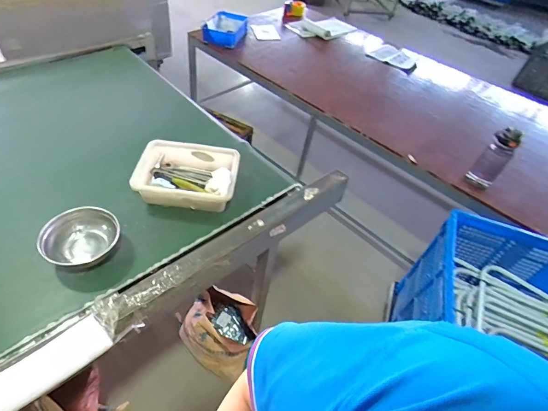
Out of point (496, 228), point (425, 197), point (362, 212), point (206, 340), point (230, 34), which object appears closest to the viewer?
point (206, 340)

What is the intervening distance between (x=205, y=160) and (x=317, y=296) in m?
1.127

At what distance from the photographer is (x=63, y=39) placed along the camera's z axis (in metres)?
1.600

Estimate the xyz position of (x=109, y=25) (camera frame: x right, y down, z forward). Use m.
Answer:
(-0.874, -0.956, 1.762)

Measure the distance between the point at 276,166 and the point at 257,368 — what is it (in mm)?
1922

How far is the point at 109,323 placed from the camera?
0.593m

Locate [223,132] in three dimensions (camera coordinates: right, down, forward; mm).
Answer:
(-157, -224, 1049)

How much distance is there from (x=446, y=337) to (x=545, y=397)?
1.99 inches

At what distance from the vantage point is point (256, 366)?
333 mm

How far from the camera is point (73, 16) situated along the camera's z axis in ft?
5.222

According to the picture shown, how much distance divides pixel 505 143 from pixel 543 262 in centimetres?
46.7

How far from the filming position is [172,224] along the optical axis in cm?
81.1

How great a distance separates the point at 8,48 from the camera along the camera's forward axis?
5.102ft

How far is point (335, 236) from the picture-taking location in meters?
2.051

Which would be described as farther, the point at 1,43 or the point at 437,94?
the point at 437,94

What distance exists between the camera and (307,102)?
179.9 cm

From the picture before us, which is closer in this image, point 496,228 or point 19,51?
point 496,228

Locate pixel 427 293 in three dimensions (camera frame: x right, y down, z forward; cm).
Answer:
(53.9, 31.2, 125.4)

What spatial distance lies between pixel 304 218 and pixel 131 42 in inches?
44.52

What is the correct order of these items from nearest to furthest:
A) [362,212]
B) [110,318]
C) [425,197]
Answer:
[110,318], [362,212], [425,197]

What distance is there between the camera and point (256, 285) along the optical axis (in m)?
1.215

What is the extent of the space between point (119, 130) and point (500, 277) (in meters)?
1.541

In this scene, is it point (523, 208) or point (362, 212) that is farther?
point (362, 212)
